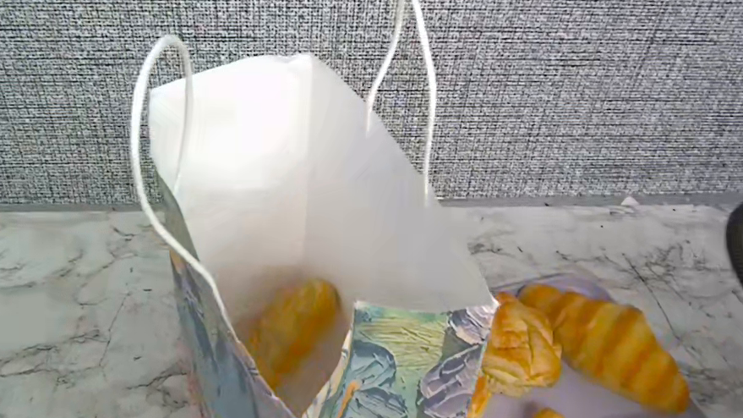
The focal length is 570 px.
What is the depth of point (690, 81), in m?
0.65
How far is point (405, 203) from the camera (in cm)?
30.0
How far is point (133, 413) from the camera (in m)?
0.47
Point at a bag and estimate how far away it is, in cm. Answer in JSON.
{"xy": [297, 196], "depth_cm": 41.9}
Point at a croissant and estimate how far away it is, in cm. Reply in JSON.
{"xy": [602, 333], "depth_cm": 49.2}
